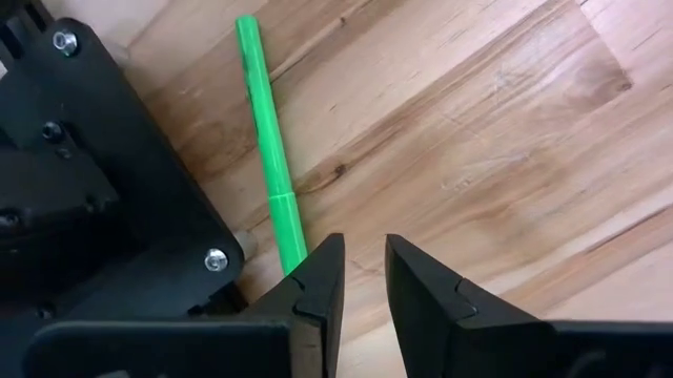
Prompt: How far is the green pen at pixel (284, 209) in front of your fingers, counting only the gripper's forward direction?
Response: The fingertips would draw level with the green pen at pixel (284, 209) after a forward move of 3.3 centimeters.

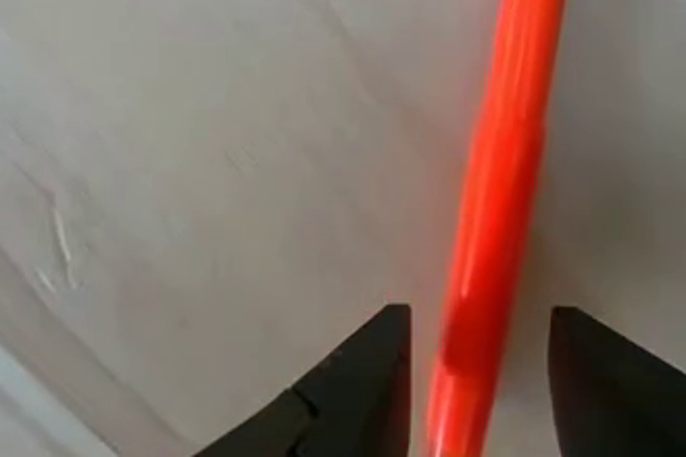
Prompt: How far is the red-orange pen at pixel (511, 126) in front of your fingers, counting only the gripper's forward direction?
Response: The fingertips would draw level with the red-orange pen at pixel (511, 126) after a forward move of 0.8 centimeters.

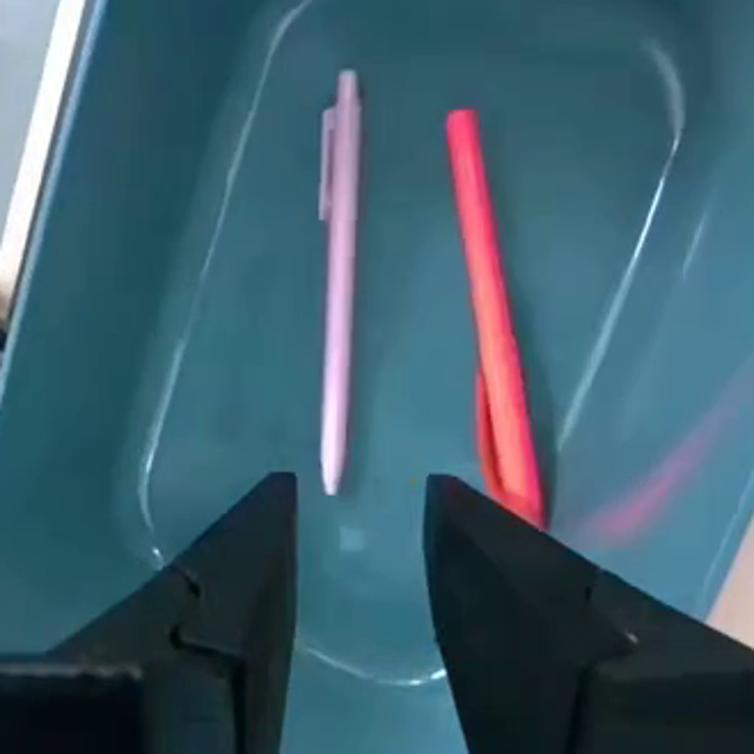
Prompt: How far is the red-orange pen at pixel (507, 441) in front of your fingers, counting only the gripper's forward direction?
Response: The fingertips would draw level with the red-orange pen at pixel (507, 441) after a forward move of 12.7 centimeters.

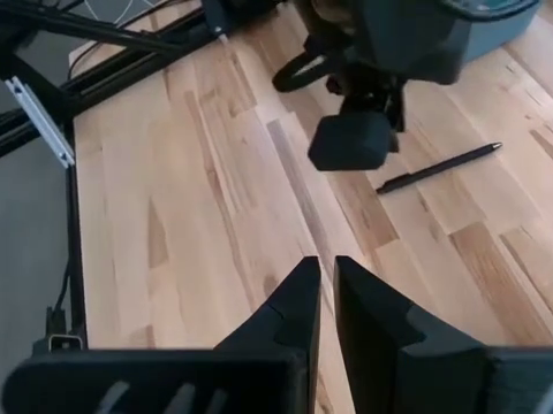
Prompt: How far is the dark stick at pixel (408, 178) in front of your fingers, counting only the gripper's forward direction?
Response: The fingertips would draw level with the dark stick at pixel (408, 178) after a forward move of 31.7 centimeters.

